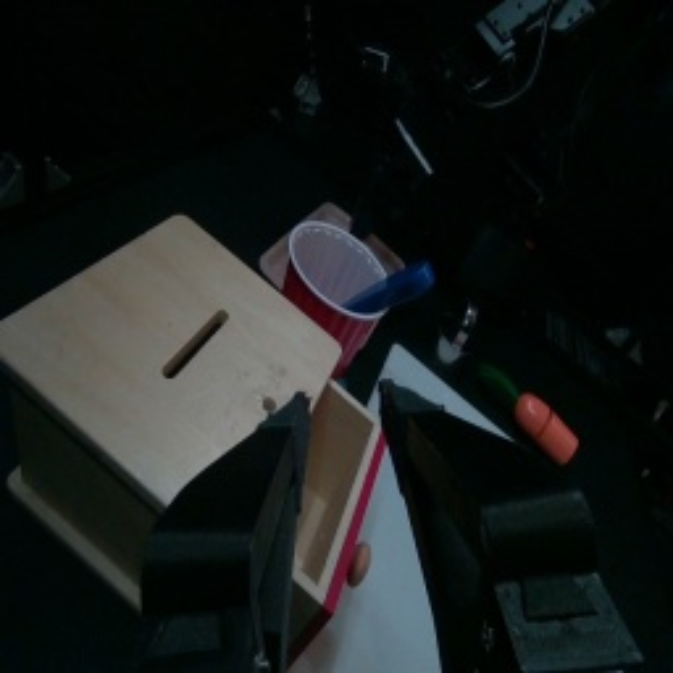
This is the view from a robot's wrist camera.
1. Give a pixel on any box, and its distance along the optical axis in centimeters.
<148, 369>, 22 centimetres
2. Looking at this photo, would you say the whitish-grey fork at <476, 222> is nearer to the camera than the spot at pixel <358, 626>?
no whitish-grey fork visible
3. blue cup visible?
no
